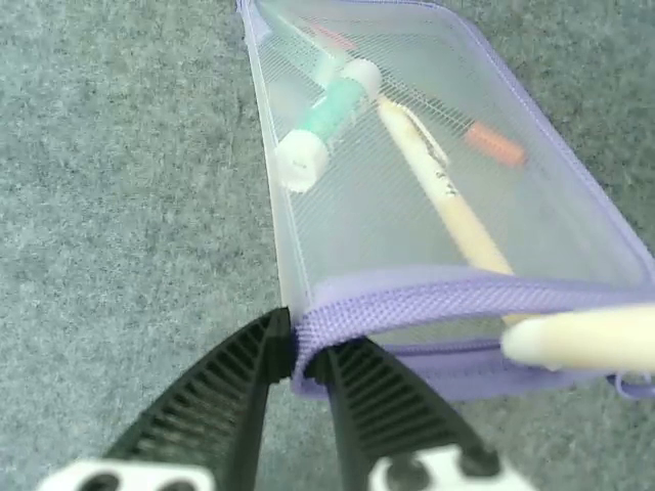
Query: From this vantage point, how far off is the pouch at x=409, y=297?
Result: ~11.8 cm
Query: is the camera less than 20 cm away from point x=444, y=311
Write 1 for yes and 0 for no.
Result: 1
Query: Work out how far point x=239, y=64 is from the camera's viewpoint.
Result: ~25.8 cm
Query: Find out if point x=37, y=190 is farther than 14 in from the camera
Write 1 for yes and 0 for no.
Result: 0
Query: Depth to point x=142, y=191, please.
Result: ~25.5 cm
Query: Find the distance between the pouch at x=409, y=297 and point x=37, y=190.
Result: ~22.4 cm
